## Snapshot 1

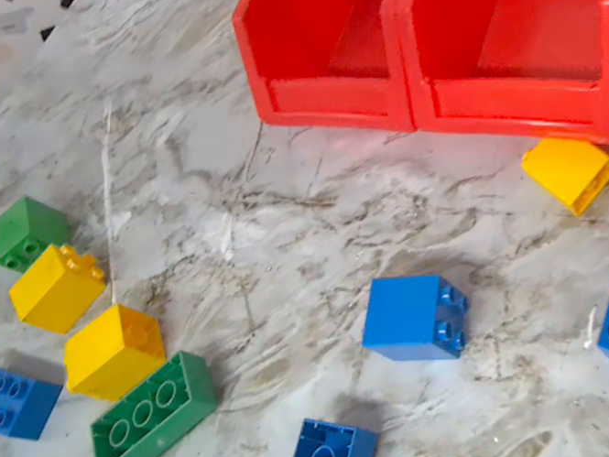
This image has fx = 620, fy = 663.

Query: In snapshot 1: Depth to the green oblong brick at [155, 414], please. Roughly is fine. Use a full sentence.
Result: The camera is separated from the green oblong brick at [155, 414] by 39 centimetres.
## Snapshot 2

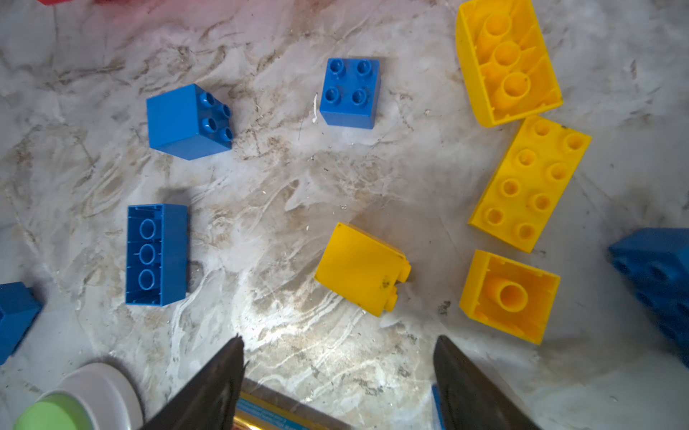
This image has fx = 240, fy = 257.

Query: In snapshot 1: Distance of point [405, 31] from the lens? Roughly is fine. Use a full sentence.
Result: Measured from the camera, point [405, 31] is 32 centimetres away.
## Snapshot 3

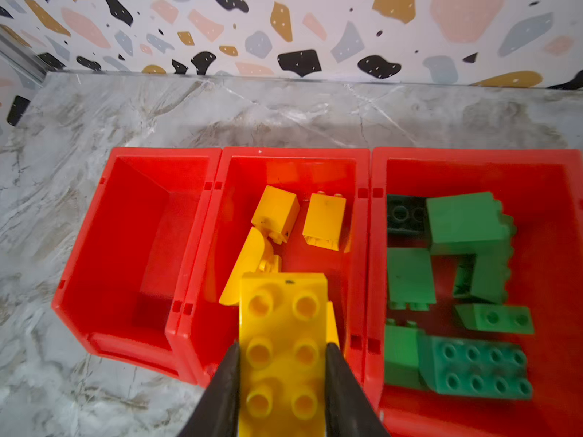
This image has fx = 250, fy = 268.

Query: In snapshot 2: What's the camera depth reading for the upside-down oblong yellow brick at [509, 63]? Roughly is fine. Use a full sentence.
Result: The estimated depth of the upside-down oblong yellow brick at [509, 63] from the camera is 13 centimetres.
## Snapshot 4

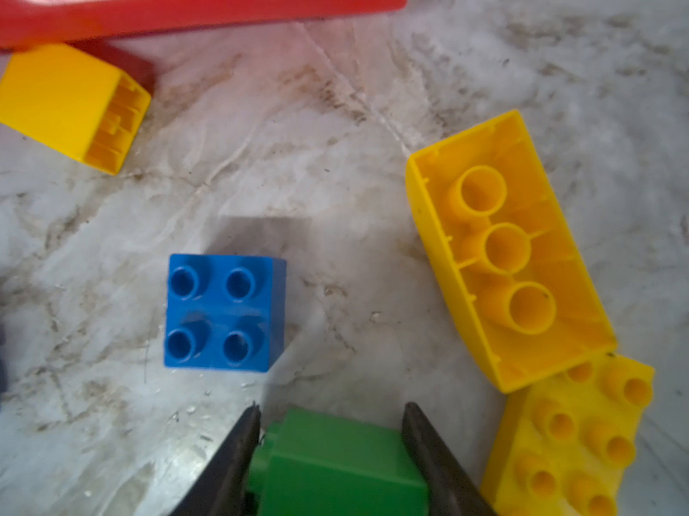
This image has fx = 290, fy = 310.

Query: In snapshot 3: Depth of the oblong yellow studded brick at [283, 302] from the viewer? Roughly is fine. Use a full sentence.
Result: The oblong yellow studded brick at [283, 302] sits 9 centimetres from the camera.
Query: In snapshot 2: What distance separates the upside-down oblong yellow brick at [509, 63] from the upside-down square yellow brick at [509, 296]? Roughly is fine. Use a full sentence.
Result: The actual distance between the upside-down oblong yellow brick at [509, 63] and the upside-down square yellow brick at [509, 296] is close to 11 centimetres.
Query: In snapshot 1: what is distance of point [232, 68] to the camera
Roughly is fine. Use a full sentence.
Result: Seen from the camera, point [232, 68] lies at a depth of 52 centimetres.
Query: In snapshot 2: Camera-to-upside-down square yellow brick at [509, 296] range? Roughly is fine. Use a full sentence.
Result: Looking through the camera, the upside-down square yellow brick at [509, 296] is about 12 centimetres away.
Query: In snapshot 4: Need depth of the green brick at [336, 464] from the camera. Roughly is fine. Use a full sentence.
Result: The camera sees the green brick at [336, 464] at a depth of 7 centimetres.
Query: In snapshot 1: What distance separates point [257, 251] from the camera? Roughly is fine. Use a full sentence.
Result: The estimated depth of point [257, 251] from the camera is 42 centimetres.
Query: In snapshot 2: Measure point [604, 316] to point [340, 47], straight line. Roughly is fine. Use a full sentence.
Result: The segment joining point [604, 316] and point [340, 47] has a length of 21 centimetres.
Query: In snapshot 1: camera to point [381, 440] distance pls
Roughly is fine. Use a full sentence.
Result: Point [381, 440] appears at a camera distance of 32 centimetres.
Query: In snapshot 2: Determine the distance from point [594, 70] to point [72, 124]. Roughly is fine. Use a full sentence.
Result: Point [594, 70] and point [72, 124] sit about 39 centimetres from each other.
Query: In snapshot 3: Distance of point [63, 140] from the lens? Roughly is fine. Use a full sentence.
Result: The range from the camera to point [63, 140] is 37 centimetres.
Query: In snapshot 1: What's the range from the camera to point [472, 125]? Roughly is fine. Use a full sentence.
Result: The distance from the camera to point [472, 125] is 32 centimetres.
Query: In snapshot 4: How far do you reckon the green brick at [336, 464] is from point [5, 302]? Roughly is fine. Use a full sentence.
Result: In the real scene, the green brick at [336, 464] and point [5, 302] are separated by 13 centimetres, point to point.
